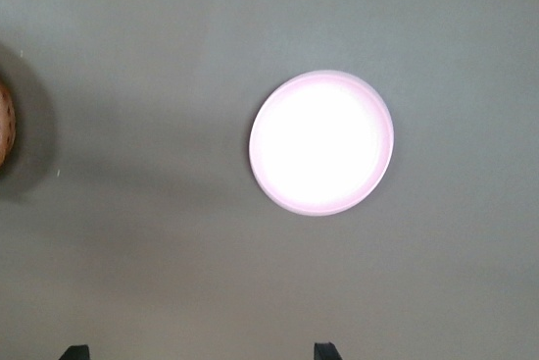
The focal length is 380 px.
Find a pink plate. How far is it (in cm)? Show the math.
Pixel: (321, 131)
Edges: (269, 195), (374, 90)
Apparent size = √((374 − 269)² + (195 − 90)²) = 148 px
True size ≈ 20.1 cm
Distance from the camera = focal length × true size ÷ apparent size = 380 × 20.1 ÷ 148 = 51.6 cm
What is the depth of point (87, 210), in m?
0.61
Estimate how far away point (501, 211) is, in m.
0.55
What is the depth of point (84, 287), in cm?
65.3
